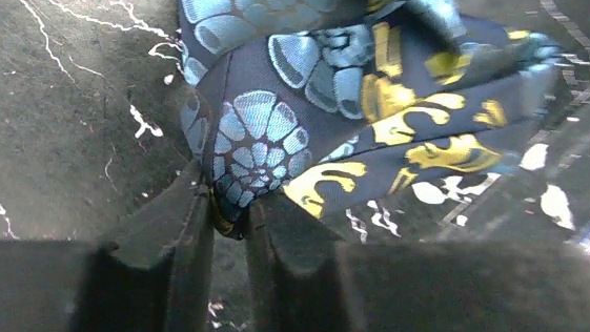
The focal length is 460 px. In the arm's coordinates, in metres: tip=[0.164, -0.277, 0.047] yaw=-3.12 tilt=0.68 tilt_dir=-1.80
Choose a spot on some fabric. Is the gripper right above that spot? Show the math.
Fabric: at (371, 94)
Going straight down, the gripper lands at: (212, 136)
Offset right in the picture ≈ 0.049 m
Offset up in the picture ≈ 0.022 m
Picture right, in the arm's axes = (cos(yaw), sin(yaw)) = (cos(-3.12), sin(-3.12)) = (-1.000, -0.022)
Picture up, in the arm's axes = (-sin(yaw), cos(yaw)) = (0.022, -1.000)
Move = offset right * picture right + offset up * picture up = 0.049 * (-1.000, -0.022) + 0.022 * (0.022, -1.000) = (-0.049, -0.023) m
New position = tip + move = (0.164, -0.277) + (-0.049, -0.023) = (0.115, -0.300) m
Distance to move = sqrt((-0.049)^2 + (-0.023)^2) = 0.054 m
Lined up (within 0.02 m)? 0.054 >= 0.02, so no
